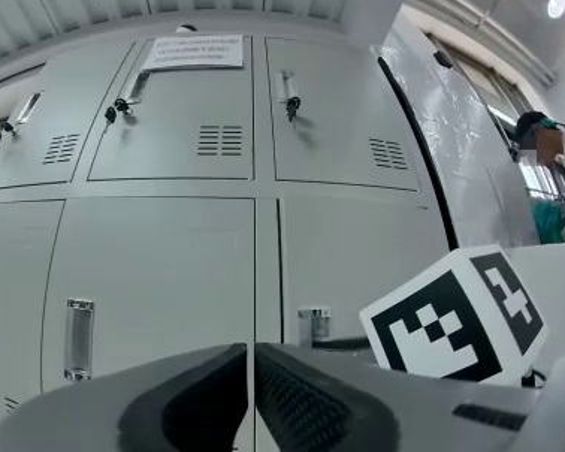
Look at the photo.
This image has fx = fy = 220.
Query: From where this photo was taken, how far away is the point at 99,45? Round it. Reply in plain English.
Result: The photo places the point at 99,45 at a depth of 38 centimeters.
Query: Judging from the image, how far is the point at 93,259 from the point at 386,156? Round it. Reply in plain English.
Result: The real-world distance between the point at 93,259 and the point at 386,156 is approximately 48 centimeters.
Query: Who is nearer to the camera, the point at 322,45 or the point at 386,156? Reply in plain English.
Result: Comparing the point at 322,45 and the point at 386,156, the smaller distance from the camera belongs to the point at 386,156.
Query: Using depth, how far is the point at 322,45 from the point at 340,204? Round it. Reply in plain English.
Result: The Euclidean distance from the point at 322,45 to the point at 340,204 measures 45 centimeters.
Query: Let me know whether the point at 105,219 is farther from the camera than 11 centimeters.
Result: Yes
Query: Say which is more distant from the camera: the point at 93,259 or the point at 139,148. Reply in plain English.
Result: Of the point at 93,259 and the point at 139,148, the more distant from the viewpoint is the point at 139,148.
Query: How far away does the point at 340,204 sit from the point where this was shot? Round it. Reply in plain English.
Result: From the lens, the point at 340,204 is about 33 centimeters away.
